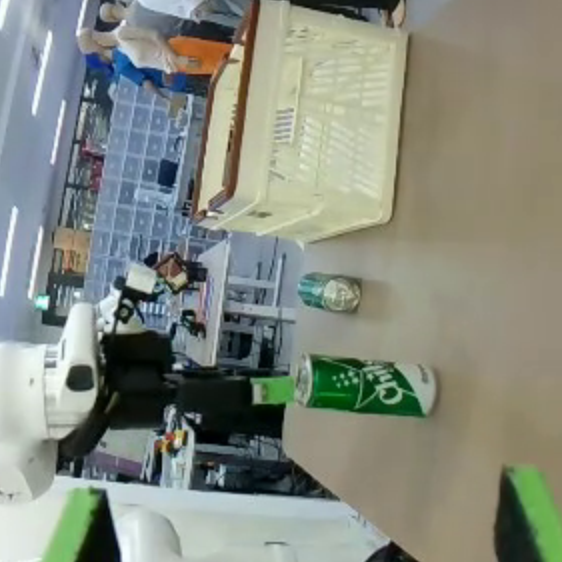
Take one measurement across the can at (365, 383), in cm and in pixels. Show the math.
Physical size ≈ 4.9 cm
Endpoints: (363, 413), (368, 361)
Size in the image = √((368 − 363)² + (413 − 361)²) = 52 px
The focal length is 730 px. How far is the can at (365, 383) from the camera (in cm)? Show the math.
Distance = focal length × physical size / size in the image = 730 × 4.9 / 52 = 68.8 cm
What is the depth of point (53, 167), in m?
6.095
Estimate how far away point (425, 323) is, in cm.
74.6
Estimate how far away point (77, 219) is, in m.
6.022
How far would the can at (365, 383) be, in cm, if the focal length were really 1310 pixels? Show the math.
Distance = focal length × physical size / size in the image = 1310 × 4.9 / 52 = 123.4 cm
